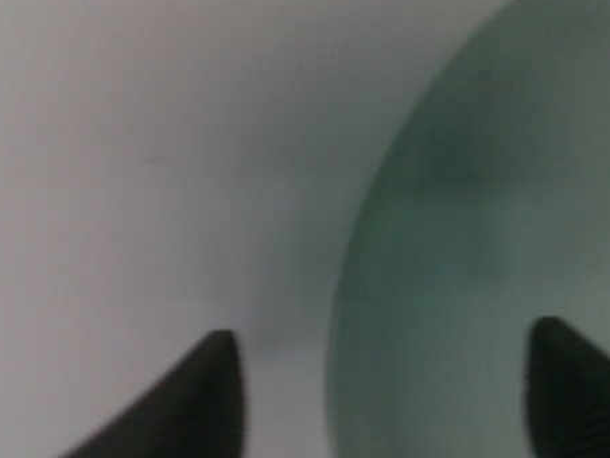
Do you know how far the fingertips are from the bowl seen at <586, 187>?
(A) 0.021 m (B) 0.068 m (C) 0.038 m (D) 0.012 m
B

